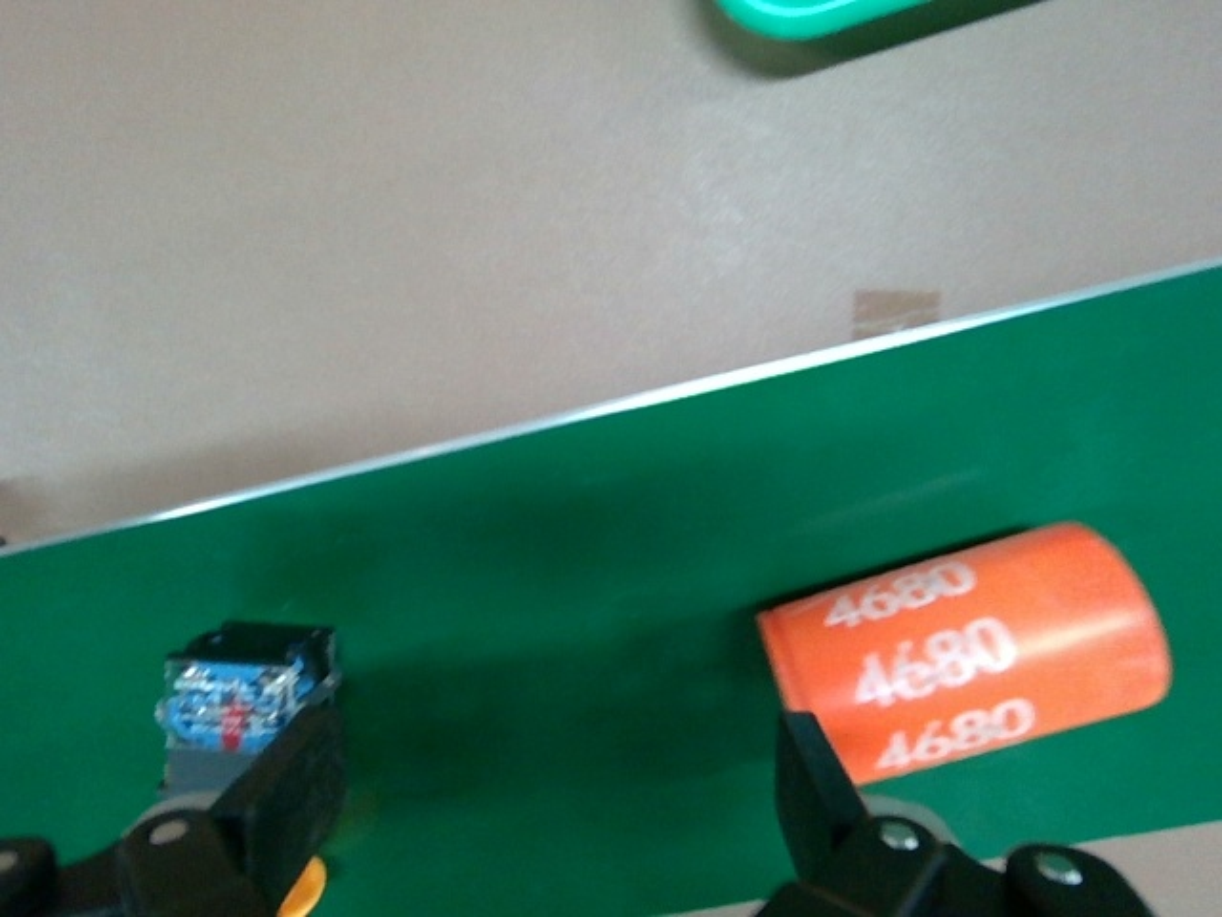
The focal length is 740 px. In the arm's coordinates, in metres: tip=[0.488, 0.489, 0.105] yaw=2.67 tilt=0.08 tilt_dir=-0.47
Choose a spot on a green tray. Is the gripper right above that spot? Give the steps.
Green tray: at (541, 593)
Where the gripper would land: (588, 657)
Offset right in the image ≈ -0.013 m
Offset up in the image ≈ 0.018 m
Image right, in the arm's axes = (cos(yaw), sin(yaw)) = (cos(2.67), sin(2.67)) = (-0.891, 0.454)
Image up, in the arm's axes = (-sin(yaw), cos(yaw)) = (-0.454, -0.891)
Move = offset right * image right + offset up * image up = -0.013 * (-0.891, 0.454) + 0.018 * (-0.454, -0.891) = (0.003, -0.022) m
Target = tip + move = (0.488, 0.489) + (0.003, -0.022) = (0.491, 0.467) m
Length of the move = sqrt(0.003^2 + (-0.022)^2) = 0.022 m
Lined up (within 0.02 m)? 0.022 >= 0.02, so no
